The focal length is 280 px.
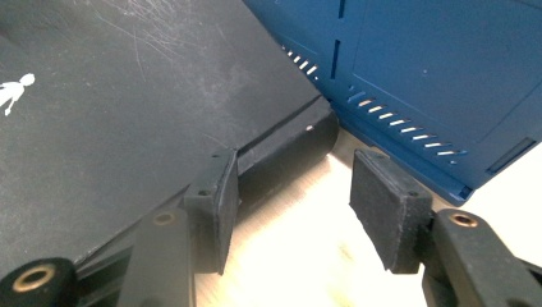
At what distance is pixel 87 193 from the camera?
0.09 meters

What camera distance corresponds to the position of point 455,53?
94mm

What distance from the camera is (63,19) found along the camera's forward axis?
13.9 cm

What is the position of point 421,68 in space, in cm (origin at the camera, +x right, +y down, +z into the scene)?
(5.9, -3.3, 10.7)

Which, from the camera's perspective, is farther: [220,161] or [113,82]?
[113,82]

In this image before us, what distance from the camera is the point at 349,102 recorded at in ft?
0.50

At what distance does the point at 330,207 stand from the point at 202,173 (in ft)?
0.25

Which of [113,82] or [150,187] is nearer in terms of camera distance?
[150,187]

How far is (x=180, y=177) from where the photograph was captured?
9.2cm

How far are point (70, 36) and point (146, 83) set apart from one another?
0.06m

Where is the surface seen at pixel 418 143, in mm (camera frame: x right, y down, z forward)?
(71, -4, 133)

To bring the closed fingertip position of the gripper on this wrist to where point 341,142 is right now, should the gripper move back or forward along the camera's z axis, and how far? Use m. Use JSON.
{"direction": "forward", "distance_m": 0.043}

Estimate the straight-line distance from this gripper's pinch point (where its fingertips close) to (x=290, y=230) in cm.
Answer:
3.6

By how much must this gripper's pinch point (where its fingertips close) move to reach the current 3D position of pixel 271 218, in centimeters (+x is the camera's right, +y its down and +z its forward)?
(-0.8, 2.5, 2.4)

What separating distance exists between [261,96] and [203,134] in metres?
0.03

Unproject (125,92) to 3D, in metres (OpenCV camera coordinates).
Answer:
(-0.060, -0.025, 0.114)

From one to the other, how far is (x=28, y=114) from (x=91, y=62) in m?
0.03

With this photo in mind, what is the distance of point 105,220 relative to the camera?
0.284ft

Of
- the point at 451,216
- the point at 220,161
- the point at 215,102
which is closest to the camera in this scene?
the point at 451,216

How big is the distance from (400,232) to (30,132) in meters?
0.13

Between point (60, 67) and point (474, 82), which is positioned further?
point (60, 67)

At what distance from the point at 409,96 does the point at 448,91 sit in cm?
1.7

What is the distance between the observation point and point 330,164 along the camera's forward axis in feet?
0.49

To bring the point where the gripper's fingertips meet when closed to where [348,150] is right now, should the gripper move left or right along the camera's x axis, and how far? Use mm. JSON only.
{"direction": "right", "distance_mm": 34}

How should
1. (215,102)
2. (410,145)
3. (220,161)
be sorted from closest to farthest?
(220,161), (215,102), (410,145)

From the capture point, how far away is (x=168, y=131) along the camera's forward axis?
0.10 meters

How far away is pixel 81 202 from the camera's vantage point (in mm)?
89
